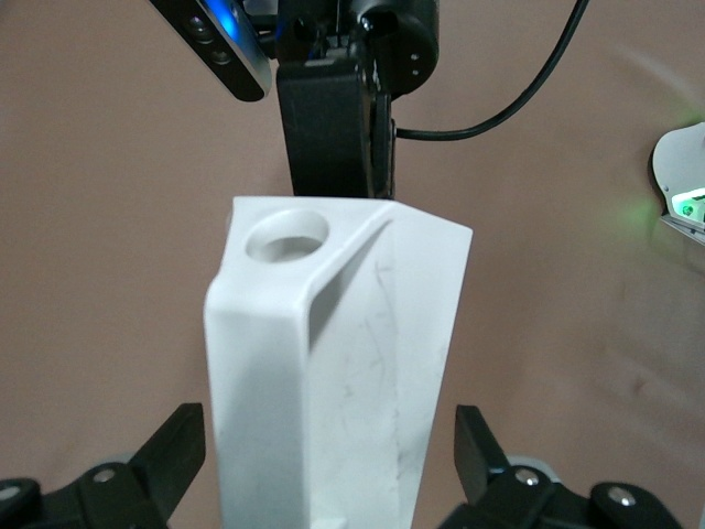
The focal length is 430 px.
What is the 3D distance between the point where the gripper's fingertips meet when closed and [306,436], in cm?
6.5

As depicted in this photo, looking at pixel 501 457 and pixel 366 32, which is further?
pixel 366 32

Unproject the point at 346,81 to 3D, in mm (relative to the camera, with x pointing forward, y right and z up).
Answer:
(171, -4, 75)

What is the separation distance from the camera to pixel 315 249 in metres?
0.12

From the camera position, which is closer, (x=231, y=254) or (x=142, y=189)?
(x=231, y=254)

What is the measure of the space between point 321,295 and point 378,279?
0.065 feet

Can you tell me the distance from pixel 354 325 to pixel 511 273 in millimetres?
536

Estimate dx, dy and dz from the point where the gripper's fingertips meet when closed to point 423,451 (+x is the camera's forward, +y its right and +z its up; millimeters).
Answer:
(23, 40, -18)

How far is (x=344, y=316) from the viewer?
0.14m

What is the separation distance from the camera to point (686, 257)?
693mm

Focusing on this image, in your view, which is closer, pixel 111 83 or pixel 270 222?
pixel 270 222

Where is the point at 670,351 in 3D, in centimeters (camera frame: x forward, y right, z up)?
(66.0, 49.0, -12.7)

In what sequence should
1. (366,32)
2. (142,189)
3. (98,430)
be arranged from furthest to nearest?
(142,189), (98,430), (366,32)

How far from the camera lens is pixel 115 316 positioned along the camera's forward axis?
50.9 centimetres

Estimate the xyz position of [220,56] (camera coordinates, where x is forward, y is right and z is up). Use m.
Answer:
(0.197, -0.063, 0.099)

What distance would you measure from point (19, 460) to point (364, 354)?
52.8cm

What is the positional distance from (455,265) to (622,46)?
79.1 cm

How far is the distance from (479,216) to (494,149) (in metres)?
0.11

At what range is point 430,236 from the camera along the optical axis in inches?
6.22

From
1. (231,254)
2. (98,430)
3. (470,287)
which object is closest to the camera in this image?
(231,254)

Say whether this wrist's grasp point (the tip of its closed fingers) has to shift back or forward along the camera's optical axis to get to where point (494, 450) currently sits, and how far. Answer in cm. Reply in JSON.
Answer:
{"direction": "back", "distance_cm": 4.5}

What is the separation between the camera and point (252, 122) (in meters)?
0.58

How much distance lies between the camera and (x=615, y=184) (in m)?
0.69

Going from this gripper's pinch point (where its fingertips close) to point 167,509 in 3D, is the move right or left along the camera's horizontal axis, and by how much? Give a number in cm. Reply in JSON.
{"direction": "left", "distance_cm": 4.3}

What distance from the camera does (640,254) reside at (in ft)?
2.22

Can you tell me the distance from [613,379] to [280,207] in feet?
2.23

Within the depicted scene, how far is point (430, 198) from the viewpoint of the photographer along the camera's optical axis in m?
0.61
